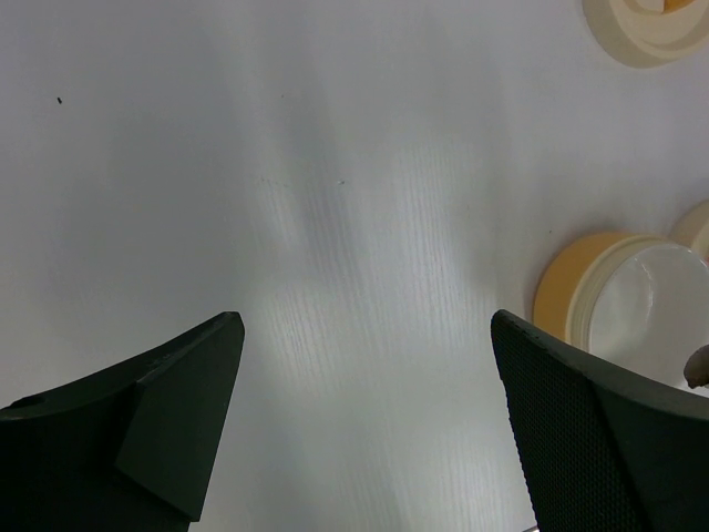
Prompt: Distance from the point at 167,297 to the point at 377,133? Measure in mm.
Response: That's roughly 155 mm.

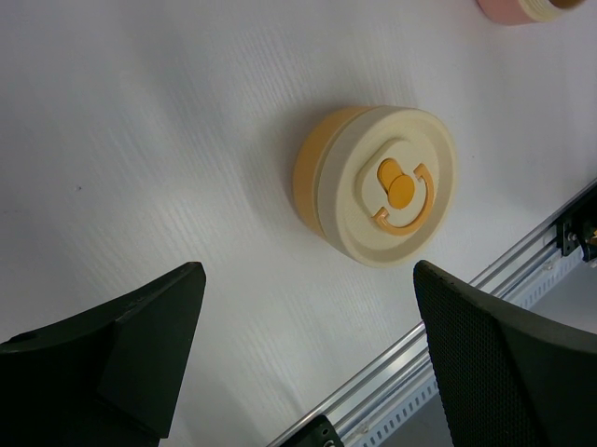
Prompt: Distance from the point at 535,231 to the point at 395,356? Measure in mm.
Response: That's roughly 264 mm.

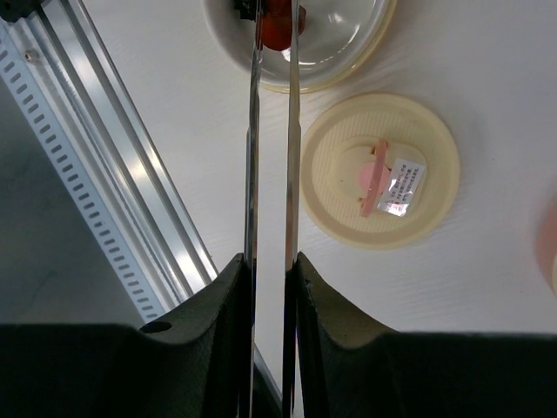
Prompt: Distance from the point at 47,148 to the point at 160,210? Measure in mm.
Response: That's roughly 142 mm.

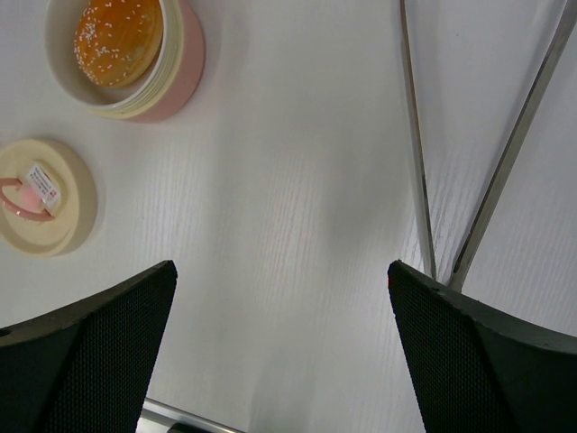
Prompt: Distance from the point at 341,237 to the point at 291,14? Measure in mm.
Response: That's roughly 178 mm.

